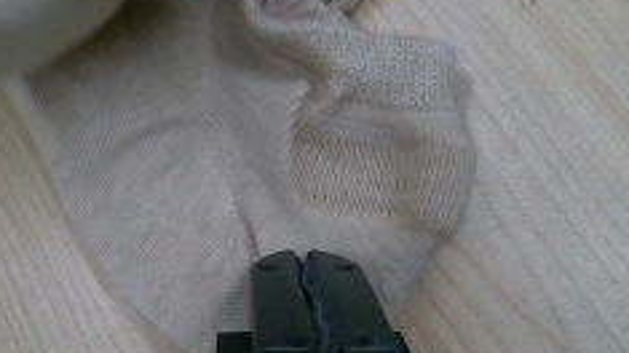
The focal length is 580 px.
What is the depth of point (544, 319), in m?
0.11
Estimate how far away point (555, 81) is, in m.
0.12
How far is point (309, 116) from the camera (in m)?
0.11
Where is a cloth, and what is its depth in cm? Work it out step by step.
Pixel: (252, 127)
Endpoints: (71, 214), (452, 48)
Size in pixels = √((452 − 71)² + (214 − 48)²) = 416 px
Actual size ≈ 8.4 cm
Distance from the camera = focal length × actual size ÷ size in pixels = 580 × 8.4 ÷ 416 = 11.7 cm
